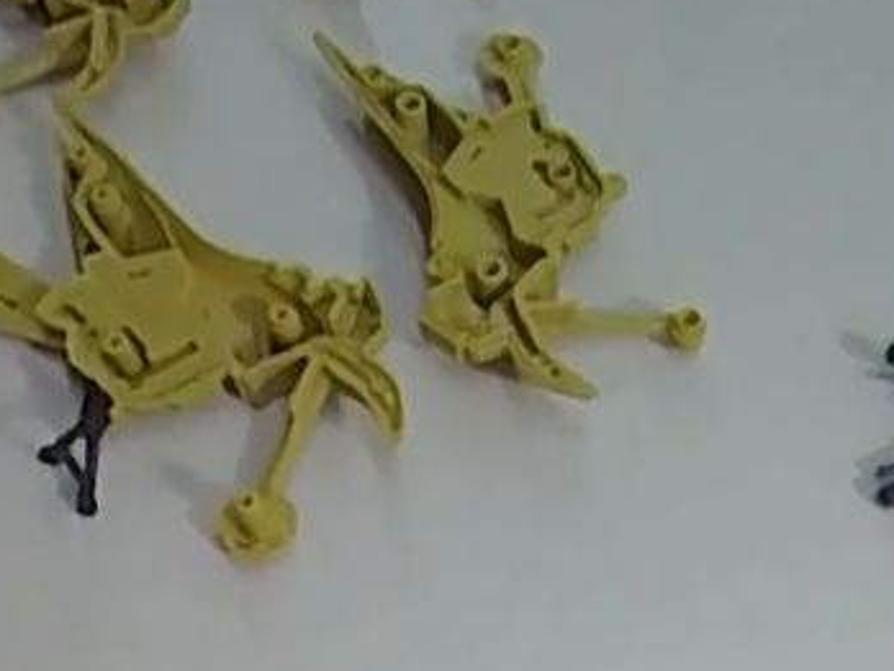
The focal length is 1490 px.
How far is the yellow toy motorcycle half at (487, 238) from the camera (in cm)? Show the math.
Endpoints: (324, 37), (528, 382)
Physical size: about 8.3 cm
Size in the image = sqrt((528 - 324)^2 + (382 - 37)^2) = 401 px
Depth = focal length * physical size / size in the image = 1490 * 8.3 / 401 = 30.8 cm
